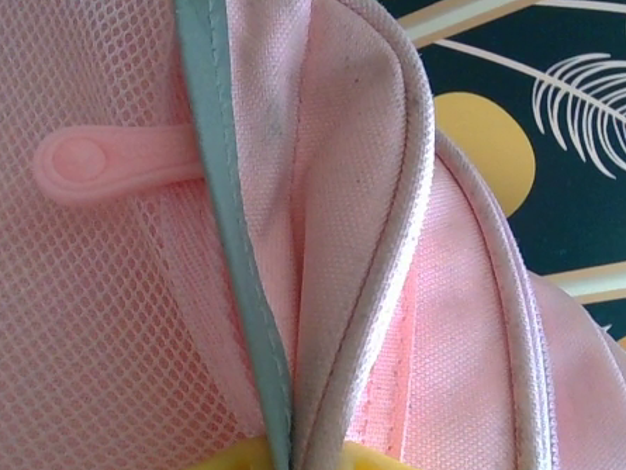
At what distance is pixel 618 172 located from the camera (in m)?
0.646

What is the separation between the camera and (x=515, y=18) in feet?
2.185

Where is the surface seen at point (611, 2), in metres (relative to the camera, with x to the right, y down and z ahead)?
(0.321, -0.250, 0.629)

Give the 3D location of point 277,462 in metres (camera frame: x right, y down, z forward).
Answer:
(-0.005, 0.033, 0.078)

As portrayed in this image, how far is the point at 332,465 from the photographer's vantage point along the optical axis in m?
0.078

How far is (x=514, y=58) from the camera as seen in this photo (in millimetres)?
673

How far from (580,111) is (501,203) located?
0.433 ft

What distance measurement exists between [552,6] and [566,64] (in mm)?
66

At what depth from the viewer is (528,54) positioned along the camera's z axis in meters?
0.667

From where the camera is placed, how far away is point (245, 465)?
0.258 ft

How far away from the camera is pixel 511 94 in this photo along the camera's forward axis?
0.678 m

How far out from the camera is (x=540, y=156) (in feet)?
2.214

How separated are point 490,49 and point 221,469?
0.691 meters
